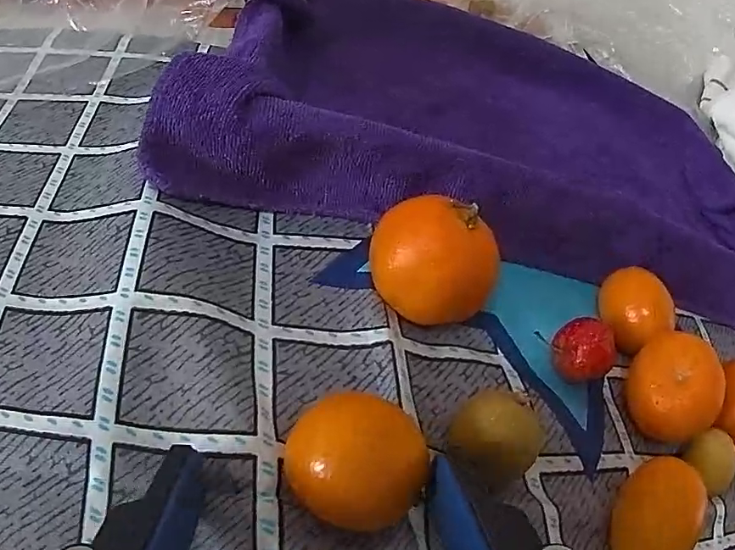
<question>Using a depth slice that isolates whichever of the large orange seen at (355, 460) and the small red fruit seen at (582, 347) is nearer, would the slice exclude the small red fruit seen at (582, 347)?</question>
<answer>yes</answer>
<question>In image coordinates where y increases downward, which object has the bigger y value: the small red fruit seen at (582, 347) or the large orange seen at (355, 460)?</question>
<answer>the large orange</answer>
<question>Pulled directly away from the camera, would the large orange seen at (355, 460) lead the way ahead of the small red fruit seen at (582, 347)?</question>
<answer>no</answer>
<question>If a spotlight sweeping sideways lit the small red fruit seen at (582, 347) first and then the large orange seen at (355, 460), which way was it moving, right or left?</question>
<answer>left</answer>
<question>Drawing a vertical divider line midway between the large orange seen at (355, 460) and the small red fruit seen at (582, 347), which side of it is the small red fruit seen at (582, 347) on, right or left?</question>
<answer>right</answer>
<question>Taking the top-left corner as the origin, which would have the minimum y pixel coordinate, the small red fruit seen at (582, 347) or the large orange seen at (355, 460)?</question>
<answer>the small red fruit</answer>
